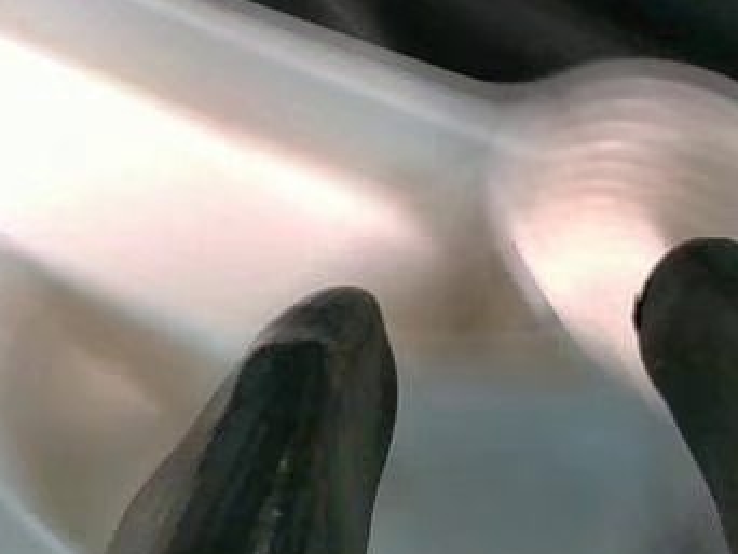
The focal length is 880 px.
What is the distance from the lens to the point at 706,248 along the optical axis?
9.3cm

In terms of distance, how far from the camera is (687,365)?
3.66 inches

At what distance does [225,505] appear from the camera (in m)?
0.065

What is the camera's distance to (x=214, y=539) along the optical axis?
63 mm

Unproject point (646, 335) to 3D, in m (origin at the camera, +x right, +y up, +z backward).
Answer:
(0.034, -0.007, -0.105)

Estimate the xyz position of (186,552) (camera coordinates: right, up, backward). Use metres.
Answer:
(-0.012, -0.019, -0.063)

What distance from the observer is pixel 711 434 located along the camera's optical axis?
8.7 centimetres

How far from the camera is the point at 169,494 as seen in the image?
6.8 cm

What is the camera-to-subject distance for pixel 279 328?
3.34 inches

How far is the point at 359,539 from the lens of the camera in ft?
0.282

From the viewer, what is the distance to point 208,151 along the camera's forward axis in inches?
6.88
